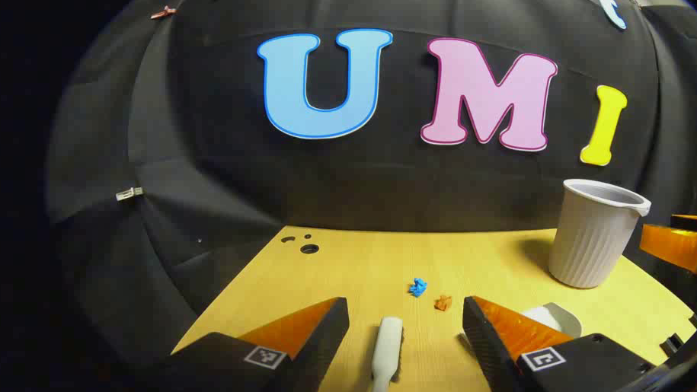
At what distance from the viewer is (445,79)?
1.572ft

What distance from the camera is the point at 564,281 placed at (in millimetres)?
362

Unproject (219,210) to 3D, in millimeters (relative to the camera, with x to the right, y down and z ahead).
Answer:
(-453, 57, 759)

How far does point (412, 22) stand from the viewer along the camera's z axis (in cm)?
42.4

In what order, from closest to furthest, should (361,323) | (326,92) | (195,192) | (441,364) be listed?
(441,364), (361,323), (326,92), (195,192)

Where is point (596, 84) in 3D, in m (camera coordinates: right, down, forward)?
(0.683, -0.381, 0.345)

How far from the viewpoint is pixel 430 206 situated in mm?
655

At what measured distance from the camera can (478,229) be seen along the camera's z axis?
67.0 centimetres

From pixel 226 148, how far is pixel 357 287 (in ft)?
1.91

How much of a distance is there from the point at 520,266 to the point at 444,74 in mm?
583

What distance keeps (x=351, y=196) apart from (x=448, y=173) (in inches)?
10.81

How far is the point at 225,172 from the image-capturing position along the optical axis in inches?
28.19

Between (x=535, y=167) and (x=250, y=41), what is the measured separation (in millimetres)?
900

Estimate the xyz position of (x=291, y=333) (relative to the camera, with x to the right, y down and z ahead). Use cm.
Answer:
(-3.8, 8.8, 11.8)

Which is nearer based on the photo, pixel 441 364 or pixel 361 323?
pixel 441 364

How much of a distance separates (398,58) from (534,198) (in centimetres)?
59.0

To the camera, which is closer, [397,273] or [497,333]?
[497,333]

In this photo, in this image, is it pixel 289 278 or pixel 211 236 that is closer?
pixel 289 278

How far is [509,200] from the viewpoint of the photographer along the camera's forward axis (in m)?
0.59

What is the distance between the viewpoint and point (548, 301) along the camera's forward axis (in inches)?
13.23

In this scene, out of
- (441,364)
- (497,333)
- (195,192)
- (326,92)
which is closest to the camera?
(497,333)

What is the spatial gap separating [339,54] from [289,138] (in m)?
0.28

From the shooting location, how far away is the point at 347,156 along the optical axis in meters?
0.63
